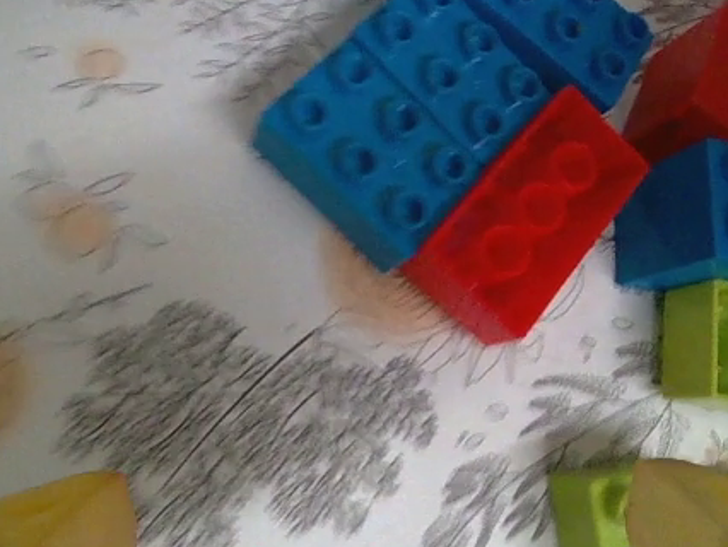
(1) Sweeping the gripper from the image's right edge toward its left edge, which object does it meet first, the small blue brick at (720, 211) or the upturned red brick at (525, 211)?
Solution: The small blue brick
(2) Going straight to the small blue brick at (720, 211) from the upturned red brick at (525, 211), does the wrist move toward the image's right or left side?
Solution: Right
